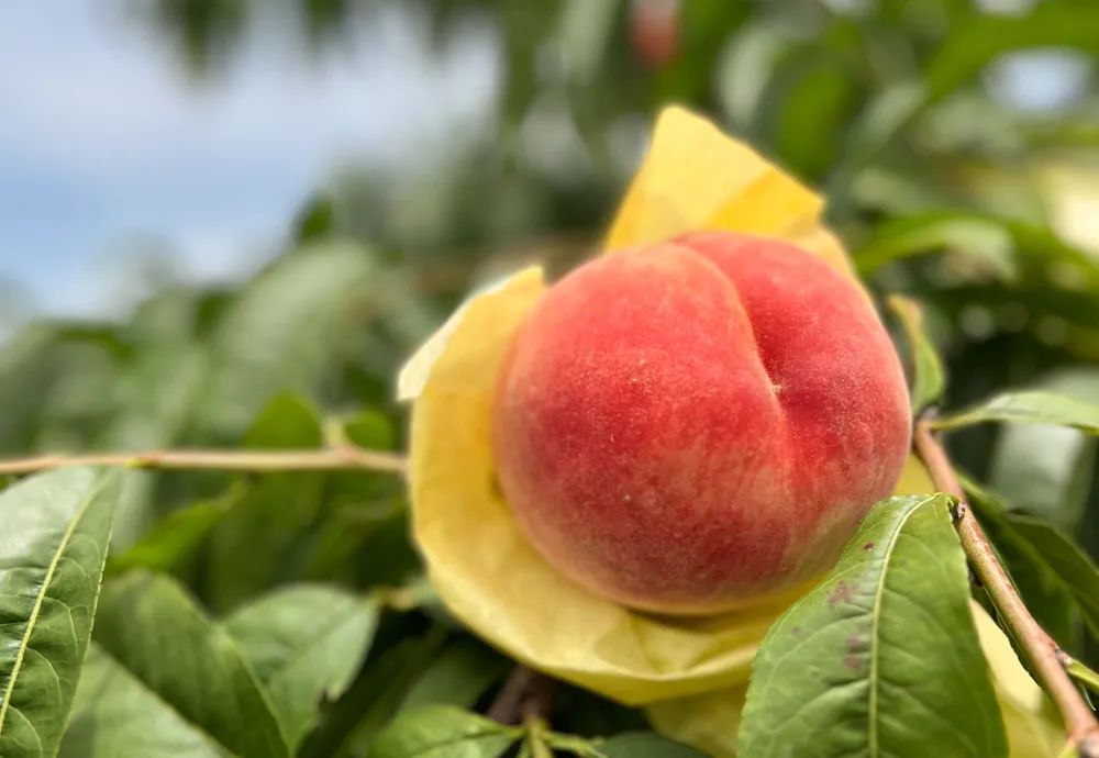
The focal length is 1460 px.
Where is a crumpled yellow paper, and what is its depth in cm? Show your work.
Position in the image: (483, 516)
Opposite edges: (544, 670), (672, 108)
Size in pixels = sqrt((672 - 544)^2 + (670 - 108)^2) = 576 px
True size: about 12.2 cm
Depth = focal length * true size / size in pixels = 1460 * 12.2 / 576 = 30.9 cm
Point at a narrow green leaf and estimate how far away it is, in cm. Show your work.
Position in the image: (268, 513)
Opposite edges: (224, 612), (306, 401)
Size in pixels = sqrt((306 - 224)^2 + (612 - 401)^2) = 226 px
True size: about 6.1 cm
Depth = focal length * true size / size in pixels = 1460 * 6.1 / 226 = 39.4 cm
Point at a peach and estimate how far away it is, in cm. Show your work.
Position in the image: (697, 421)
Opposite edges: (499, 477), (898, 365)
Size in pixels = sqrt((898 - 499)^2 + (477 - 365)^2) = 414 px
True size: about 7.9 cm
Depth = focal length * true size / size in pixels = 1460 * 7.9 / 414 = 27.9 cm
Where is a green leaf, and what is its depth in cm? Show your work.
Position in the image: (879, 653)
Opposite edges: (807, 756), (950, 499)
Size in pixels = sqrt((950 - 807)^2 + (756 - 499)^2) = 294 px
True size: about 4.8 cm
Depth = focal length * true size / size in pixels = 1460 * 4.8 / 294 = 23.8 cm
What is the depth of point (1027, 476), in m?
0.400
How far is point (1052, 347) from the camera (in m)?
0.469
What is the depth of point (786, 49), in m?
0.525
